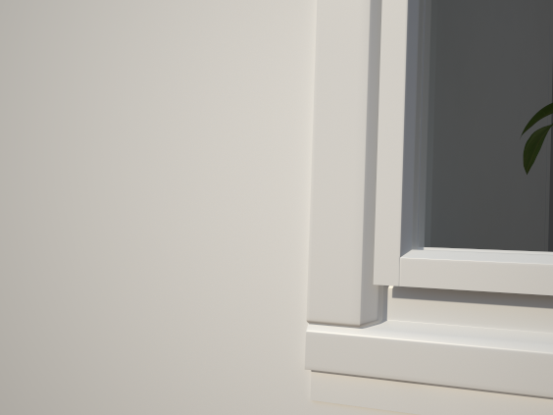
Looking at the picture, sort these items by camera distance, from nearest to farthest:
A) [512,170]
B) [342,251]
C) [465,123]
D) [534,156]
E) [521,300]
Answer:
[521,300], [342,251], [534,156], [465,123], [512,170]

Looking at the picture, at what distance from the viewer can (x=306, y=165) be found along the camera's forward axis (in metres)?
0.60

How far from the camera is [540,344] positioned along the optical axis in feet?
1.64

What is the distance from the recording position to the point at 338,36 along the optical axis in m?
0.58

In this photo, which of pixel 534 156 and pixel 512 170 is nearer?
pixel 534 156

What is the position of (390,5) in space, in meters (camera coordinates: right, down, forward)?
(0.07, -0.13, 0.56)

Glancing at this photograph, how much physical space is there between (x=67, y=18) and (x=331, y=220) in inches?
11.8

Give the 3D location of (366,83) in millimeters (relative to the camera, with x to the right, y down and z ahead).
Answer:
(59, -81, 567)

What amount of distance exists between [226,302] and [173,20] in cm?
22

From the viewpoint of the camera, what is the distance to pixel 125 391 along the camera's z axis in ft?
2.22

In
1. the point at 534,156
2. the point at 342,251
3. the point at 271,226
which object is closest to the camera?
the point at 342,251

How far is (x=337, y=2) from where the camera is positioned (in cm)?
58

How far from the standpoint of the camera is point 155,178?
0.67m

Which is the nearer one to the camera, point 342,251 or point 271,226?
point 342,251

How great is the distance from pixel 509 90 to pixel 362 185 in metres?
0.55

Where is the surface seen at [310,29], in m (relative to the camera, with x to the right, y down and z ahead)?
(0.02, -0.12, 0.60)

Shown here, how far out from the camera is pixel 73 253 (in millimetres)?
710

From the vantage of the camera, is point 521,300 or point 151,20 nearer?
point 521,300

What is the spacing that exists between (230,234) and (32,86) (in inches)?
9.3

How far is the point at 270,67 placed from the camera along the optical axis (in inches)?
24.3

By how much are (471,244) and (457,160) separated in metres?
0.10

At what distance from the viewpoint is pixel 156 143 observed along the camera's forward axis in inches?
26.3

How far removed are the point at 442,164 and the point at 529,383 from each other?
1.29 feet
